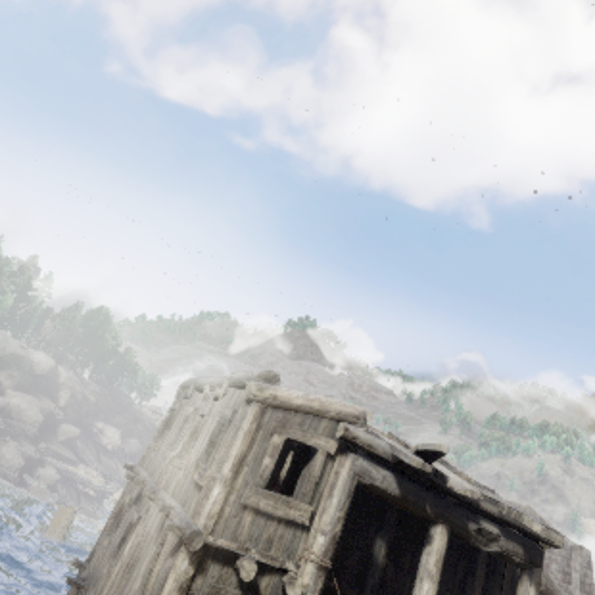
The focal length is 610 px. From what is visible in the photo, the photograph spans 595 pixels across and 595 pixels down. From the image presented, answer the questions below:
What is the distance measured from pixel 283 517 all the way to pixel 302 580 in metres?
1.05

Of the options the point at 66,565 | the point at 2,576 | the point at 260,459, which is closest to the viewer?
the point at 260,459

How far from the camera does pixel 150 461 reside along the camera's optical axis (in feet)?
62.2

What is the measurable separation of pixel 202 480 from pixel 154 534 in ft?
8.09

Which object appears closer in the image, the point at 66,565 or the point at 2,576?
the point at 2,576

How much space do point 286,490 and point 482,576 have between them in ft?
16.7

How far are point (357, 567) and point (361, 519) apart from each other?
0.92m

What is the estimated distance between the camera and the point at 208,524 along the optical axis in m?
11.7

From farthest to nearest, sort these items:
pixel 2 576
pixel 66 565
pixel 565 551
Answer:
pixel 565 551 → pixel 66 565 → pixel 2 576

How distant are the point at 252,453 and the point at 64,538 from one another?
39.6 metres

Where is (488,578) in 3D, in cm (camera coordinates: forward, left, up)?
(1574, -438, -621)

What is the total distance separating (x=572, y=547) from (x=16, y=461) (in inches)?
2102

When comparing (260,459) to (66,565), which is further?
(66,565)

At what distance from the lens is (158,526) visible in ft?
45.7

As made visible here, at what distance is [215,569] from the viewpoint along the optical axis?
11700 millimetres

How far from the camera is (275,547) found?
12.1 meters

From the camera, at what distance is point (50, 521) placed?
155ft

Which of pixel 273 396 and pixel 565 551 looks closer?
pixel 273 396

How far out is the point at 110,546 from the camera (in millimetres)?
17845

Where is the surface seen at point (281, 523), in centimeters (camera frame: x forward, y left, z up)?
(1224, 31, -394)

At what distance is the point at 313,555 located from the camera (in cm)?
1213

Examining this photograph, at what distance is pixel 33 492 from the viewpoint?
59052 millimetres

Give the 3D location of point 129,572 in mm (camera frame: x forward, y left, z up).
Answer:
(14150, 3520, -5514)
